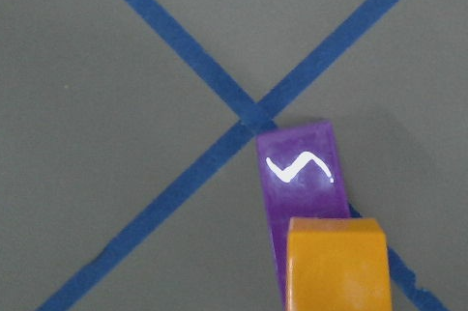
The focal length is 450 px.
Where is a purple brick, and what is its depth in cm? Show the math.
Position in the image: (303, 185)
Edges: (268, 219), (347, 205)
Apparent size = √((347 - 268)² + (219 - 205)²) = 80 px
True size ≈ 3.2 cm
Depth = focal length × true size / apparent size = 450 × 3.2 / 80 = 18.0 cm
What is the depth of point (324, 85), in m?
0.195
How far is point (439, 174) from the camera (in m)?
0.195
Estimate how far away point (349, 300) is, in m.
0.131
